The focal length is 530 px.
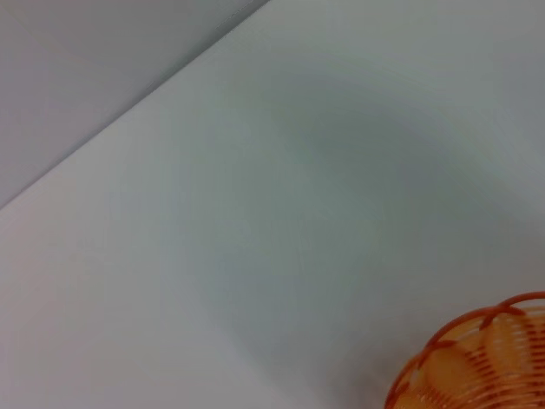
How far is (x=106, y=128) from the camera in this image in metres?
0.33

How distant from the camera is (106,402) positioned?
0.26 meters

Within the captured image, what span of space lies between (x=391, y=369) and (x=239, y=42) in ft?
0.75

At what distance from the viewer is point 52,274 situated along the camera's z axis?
289 millimetres

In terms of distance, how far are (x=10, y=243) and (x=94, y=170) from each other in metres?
0.06

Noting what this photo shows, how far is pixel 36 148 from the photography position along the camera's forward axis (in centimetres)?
30.4

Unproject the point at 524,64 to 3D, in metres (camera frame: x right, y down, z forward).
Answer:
(0.161, -0.089, 0.344)

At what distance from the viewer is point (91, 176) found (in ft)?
1.03

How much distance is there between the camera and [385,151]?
1.036 feet

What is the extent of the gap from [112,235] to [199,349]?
83 millimetres

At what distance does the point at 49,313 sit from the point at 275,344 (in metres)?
0.12

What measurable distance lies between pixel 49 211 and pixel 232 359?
13.8 cm

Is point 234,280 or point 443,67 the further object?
point 443,67

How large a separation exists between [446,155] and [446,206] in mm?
33

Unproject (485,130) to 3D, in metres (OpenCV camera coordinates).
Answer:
(0.127, -0.044, 0.321)

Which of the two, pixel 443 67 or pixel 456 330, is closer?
pixel 456 330

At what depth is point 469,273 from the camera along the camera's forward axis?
28.0cm

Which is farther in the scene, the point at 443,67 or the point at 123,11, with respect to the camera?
the point at 443,67

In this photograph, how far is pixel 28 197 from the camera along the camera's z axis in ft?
1.02

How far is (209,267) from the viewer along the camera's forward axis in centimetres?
28.7

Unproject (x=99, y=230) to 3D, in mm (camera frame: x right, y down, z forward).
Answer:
(-98, 15, 300)
